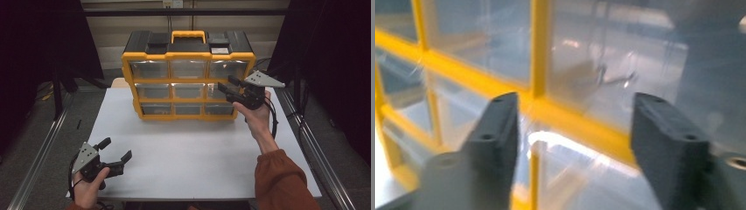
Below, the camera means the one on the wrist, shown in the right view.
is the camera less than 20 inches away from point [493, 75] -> Yes.
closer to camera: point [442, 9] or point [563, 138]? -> Point [563, 138].
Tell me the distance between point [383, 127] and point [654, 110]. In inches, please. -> 13.7 inches.
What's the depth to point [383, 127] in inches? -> 13.0 inches.
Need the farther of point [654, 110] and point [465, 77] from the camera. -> Point [465, 77].
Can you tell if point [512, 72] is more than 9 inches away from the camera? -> No.
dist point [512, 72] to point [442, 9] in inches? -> 3.0 inches.
